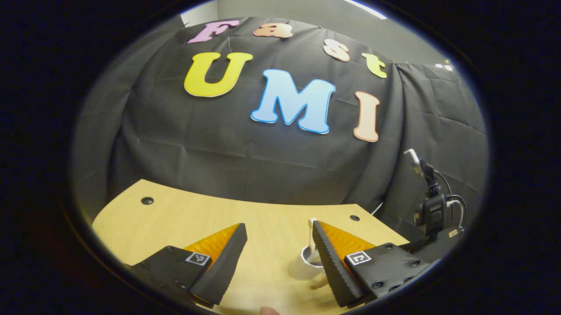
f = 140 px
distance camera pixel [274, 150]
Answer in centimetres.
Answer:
71.4 cm
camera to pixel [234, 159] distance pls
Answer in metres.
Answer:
0.683 m
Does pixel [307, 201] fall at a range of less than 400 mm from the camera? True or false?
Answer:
false
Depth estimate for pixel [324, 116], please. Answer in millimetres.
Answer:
719 mm
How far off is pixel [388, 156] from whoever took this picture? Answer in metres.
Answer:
0.801 m
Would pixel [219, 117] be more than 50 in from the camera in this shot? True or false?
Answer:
false
